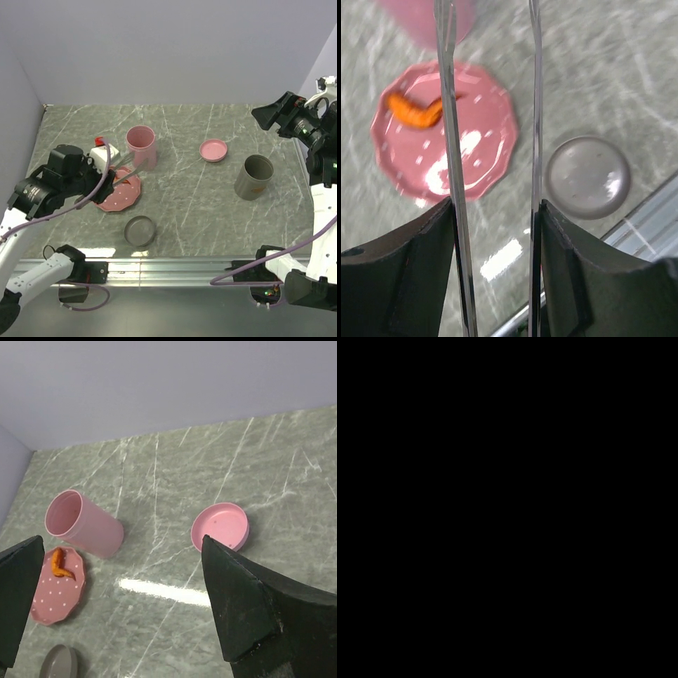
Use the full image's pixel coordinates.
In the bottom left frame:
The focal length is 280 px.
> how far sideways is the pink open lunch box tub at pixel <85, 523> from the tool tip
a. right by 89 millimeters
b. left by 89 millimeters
b.
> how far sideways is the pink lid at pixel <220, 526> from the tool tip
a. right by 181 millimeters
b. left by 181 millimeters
a.
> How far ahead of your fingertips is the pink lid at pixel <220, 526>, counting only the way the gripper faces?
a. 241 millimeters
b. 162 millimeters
a.
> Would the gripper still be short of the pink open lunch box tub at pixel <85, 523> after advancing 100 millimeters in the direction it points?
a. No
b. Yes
b.
